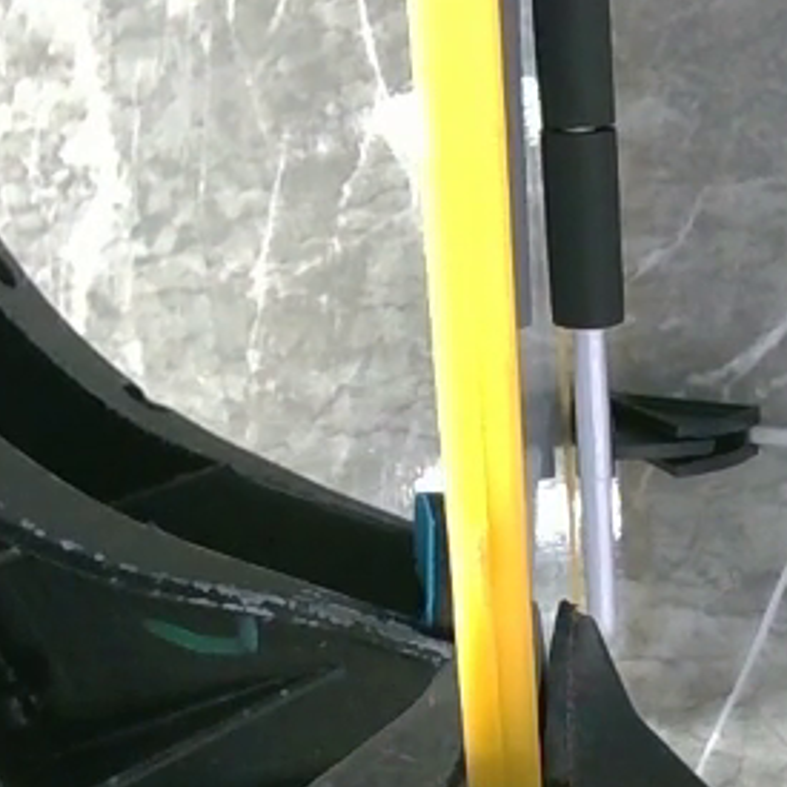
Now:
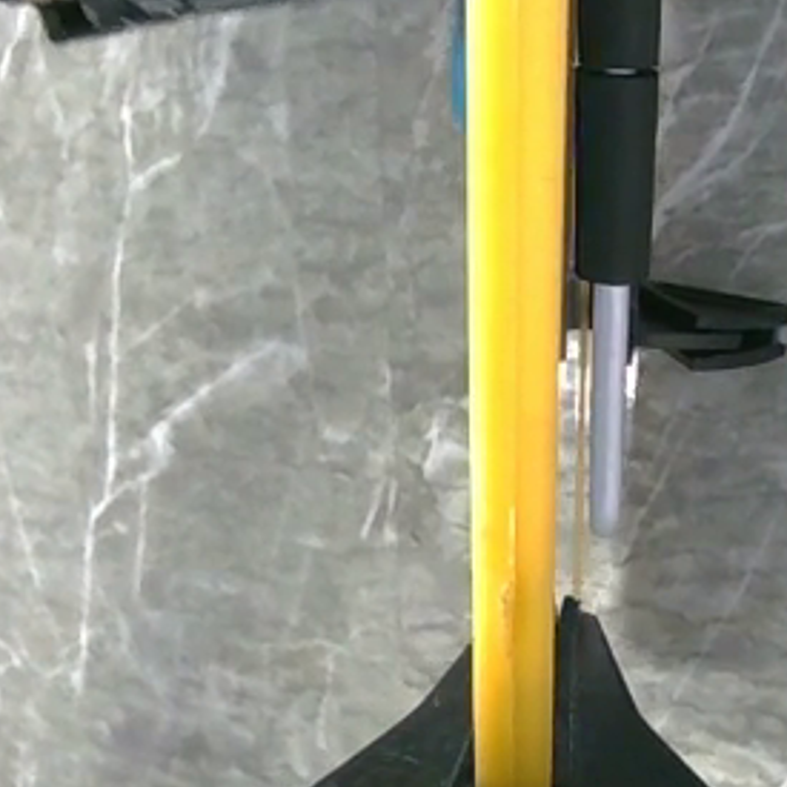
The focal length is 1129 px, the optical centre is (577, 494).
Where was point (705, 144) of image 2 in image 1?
hidden
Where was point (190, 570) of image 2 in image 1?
hidden
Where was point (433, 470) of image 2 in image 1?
hidden
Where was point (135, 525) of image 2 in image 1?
hidden
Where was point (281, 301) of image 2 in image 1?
hidden
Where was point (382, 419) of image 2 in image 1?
hidden
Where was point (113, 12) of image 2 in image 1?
moved
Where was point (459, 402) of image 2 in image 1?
hidden
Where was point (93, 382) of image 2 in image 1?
out of view
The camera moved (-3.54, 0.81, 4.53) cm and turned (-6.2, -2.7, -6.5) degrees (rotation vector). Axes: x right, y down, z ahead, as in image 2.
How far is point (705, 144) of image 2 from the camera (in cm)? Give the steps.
Same point in image 1: hidden, so can't triangulate
Estimated depth ≈ 27.1 cm
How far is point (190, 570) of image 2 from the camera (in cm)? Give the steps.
Same point in image 1: hidden, so can't triangulate
Estimated depth ≈ 44.1 cm
